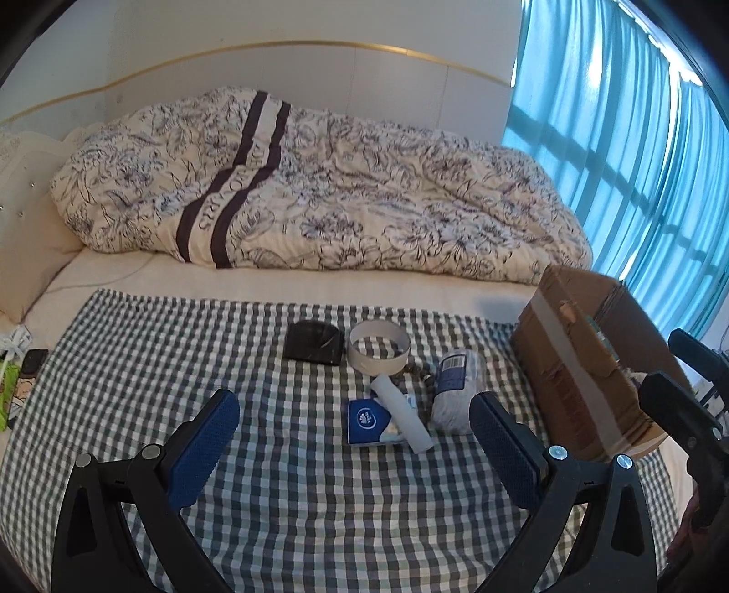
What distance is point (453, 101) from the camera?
90.2cm

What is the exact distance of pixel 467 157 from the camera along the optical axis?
658 millimetres

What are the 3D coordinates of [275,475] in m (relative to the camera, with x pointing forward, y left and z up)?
(0.238, 0.077, -0.162)

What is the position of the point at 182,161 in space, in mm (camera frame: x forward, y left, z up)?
(585, 472, 417)

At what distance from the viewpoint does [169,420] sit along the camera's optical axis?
0.258 m

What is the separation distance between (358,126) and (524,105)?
3.138 feet

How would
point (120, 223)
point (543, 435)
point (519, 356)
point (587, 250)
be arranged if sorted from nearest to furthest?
point (543, 435) → point (519, 356) → point (120, 223) → point (587, 250)

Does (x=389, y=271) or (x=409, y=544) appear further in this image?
(x=389, y=271)

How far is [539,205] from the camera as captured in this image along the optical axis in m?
0.617

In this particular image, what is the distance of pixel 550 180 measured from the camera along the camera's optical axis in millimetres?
727

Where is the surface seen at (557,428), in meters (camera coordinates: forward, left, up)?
(0.272, -0.265, -0.150)

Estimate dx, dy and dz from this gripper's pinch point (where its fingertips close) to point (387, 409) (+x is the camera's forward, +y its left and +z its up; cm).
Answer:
(14.3, -3.5, -6.3)

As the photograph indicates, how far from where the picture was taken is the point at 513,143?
1066mm

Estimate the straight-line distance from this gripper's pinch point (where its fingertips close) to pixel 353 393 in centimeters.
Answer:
20.6

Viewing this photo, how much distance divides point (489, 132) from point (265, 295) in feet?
4.048

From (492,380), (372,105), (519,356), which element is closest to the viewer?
(492,380)

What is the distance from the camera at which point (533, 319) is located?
0.348 m

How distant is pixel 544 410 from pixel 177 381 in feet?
1.607

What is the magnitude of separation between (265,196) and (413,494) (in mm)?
608

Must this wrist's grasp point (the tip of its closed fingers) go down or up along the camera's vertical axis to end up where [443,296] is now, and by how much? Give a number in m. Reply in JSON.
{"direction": "up", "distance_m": 0.065}

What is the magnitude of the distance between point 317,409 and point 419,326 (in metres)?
0.204

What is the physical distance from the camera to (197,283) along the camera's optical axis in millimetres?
460

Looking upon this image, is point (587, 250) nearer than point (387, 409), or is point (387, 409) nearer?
point (387, 409)

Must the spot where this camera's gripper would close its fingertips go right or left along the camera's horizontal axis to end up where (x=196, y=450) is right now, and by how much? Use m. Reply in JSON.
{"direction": "left", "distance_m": 0.050}

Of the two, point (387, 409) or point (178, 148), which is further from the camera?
point (178, 148)

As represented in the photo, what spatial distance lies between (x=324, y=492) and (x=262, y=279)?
1.222ft

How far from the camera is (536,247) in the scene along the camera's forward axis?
1.743 ft
